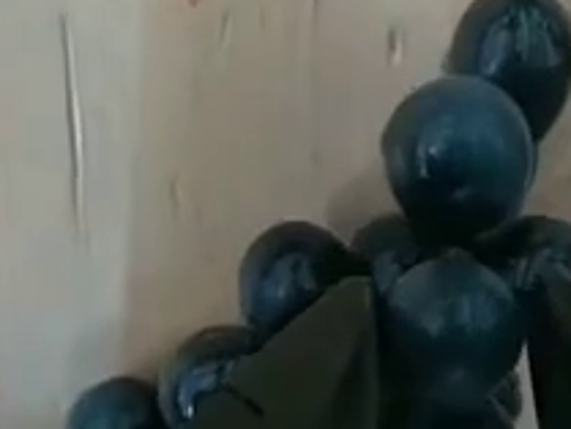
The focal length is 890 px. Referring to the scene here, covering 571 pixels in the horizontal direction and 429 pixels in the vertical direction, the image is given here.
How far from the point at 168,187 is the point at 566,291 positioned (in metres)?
0.062

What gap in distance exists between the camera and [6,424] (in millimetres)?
146

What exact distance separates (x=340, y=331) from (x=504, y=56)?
0.046 m

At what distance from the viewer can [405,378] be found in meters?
0.106

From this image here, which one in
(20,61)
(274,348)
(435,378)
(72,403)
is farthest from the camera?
(72,403)

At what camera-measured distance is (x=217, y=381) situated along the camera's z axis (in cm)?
12.7

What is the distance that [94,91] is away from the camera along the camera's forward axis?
12.8 centimetres

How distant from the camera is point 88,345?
0.467 feet

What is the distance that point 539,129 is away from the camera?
0.386 ft

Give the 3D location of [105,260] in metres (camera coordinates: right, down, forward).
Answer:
(-0.027, 0.007, 0.137)

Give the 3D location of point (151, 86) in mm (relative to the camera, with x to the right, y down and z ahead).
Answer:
(-19, -19, 128)

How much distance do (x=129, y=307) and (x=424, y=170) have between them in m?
0.057

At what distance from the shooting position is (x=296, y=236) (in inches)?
5.01

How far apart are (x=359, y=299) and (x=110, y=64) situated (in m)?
0.053

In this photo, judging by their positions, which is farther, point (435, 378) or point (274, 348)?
point (435, 378)

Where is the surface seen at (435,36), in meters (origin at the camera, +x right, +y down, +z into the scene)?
(0.023, -0.027, 0.130)

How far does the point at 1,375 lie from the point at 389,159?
0.071 metres

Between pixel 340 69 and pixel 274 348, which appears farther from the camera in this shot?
pixel 340 69

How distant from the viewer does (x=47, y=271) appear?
0.450 feet

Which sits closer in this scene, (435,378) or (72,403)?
(435,378)

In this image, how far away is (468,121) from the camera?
0.104 m

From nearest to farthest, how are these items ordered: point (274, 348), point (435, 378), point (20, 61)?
point (274, 348), point (435, 378), point (20, 61)

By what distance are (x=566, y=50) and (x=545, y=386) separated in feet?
0.146
